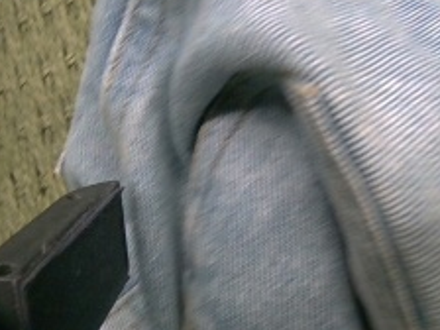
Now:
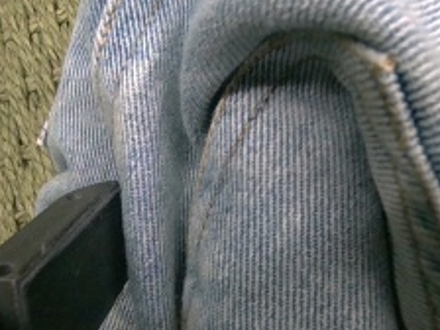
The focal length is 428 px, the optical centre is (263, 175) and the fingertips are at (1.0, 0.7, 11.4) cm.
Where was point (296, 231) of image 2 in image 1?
[266, 222]
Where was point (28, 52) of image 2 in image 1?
[42, 93]
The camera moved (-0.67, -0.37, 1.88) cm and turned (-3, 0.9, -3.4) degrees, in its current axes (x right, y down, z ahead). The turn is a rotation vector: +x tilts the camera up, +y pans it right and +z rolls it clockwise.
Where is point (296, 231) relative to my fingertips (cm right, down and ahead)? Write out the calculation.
Match in image 1: (266, 222)
Lens distortion: small
With the camera's turn undone = (266, 222) rotated by (3, -0.9, 3.4) degrees = (257, 199)
Disparity in x = 257 - 296 = -39 px
Pixels from centre = 257 - 263 = -6 px
Depth = (focal length × move right - pixels from centre × move ahead) / disparity = (428 × (-0.67) - (-6) × 1.88) / (-39) = (-286.76 - (-11.28)) / (-39) = -275.48 / (-39) = 7.1 cm
Right of the camera = (x - centre x) × depth / focal length = (296 - 263) × 7.1 / 428 = 0.5 cm
Down from the camera = (y - centre y) × depth / focal length = (231 - 175) × 7.1 / 428 = 0.9 cm
Offset = (right, down, depth) - fingertips = (0.5, 0.9, 7.1) - (1.0, 0.7, 11.4) = (-0.5, 0.2, -4.3) cm
Between the fingers? maybe
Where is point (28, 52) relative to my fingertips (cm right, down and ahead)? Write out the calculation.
Match in image 1: (42, 93)
Lens distortion: small
With the camera's turn undone = (42, 93) rotated by (3, -0.9, 3.4) degrees = (37, 55)
Disparity in x = 37 - 28 = 9 px, too small to triangulate
Estimated depth ≈ 16.4 cm
Right of the camera = (x - centre x) × depth / focal length = (28 - 263) × 16.4 / 428 = -9.0 cm
Down from the camera = (y - centre y) × depth / focal length = (52 - 175) × 16.4 / 428 = -4.7 cm
Offset = (right, down, depth) - fingertips = (-9.0, -4.7, 16.4) - (1.0, 0.7, 11.4) = (-10.0, -5.4, 5.0) cm
Between the fingers? no
